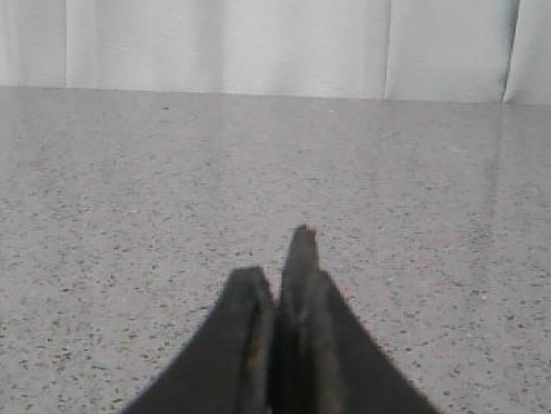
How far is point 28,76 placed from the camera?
0.759 metres

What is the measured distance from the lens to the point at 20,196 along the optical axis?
480mm

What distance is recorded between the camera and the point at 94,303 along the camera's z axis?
35.3cm

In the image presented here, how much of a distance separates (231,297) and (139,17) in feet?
2.177

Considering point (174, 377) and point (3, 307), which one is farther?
point (3, 307)

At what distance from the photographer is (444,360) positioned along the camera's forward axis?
0.313 metres

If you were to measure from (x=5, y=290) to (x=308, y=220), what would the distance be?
0.174 metres

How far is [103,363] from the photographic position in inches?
12.08

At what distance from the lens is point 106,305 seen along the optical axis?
1.154 ft

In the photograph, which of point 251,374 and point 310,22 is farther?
point 310,22

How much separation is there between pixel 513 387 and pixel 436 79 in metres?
0.491

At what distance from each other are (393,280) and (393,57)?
40.5cm

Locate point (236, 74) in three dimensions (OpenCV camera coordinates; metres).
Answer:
(-0.040, -0.133, 0.752)

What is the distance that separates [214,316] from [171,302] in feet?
0.834

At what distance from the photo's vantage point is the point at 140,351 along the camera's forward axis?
315mm

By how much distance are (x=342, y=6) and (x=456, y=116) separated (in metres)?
0.152

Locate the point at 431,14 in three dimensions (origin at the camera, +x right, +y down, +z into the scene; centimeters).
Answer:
(15.1, -18.6, 71.8)

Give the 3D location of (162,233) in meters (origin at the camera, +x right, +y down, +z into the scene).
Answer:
(-0.064, 0.015, 0.431)

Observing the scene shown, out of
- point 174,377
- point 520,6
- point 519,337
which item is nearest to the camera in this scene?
point 174,377

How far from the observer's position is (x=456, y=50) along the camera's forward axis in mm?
730

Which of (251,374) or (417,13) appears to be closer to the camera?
(251,374)

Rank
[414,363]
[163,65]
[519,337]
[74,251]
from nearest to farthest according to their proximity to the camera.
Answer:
[414,363] < [519,337] < [74,251] < [163,65]

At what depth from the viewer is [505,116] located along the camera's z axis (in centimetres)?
70.3
